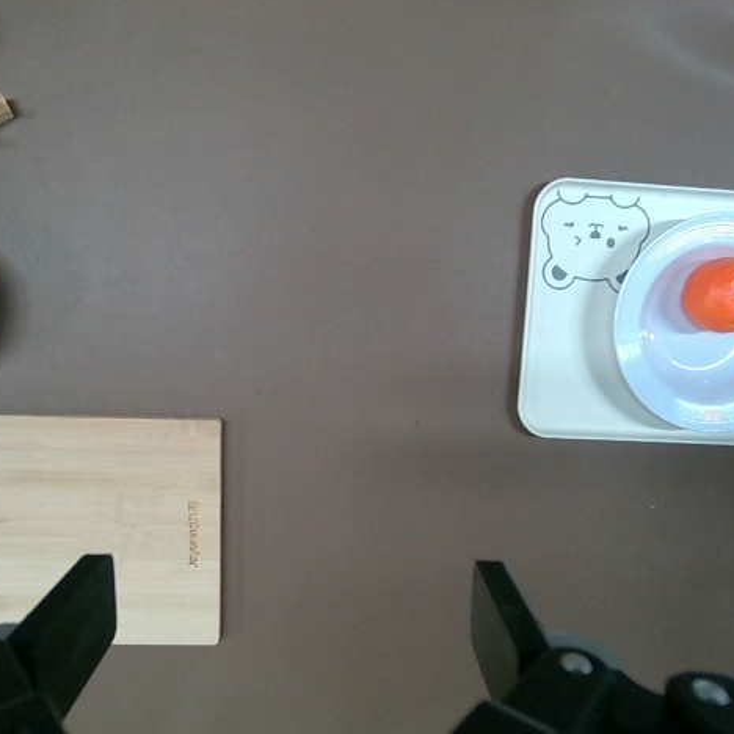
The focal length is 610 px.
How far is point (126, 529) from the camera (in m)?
0.62
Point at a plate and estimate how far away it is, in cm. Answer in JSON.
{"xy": [659, 348], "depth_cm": 63.7}
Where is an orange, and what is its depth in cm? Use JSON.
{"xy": [725, 292], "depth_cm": 57.6}
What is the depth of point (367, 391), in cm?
62.9
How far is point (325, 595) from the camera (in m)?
0.64
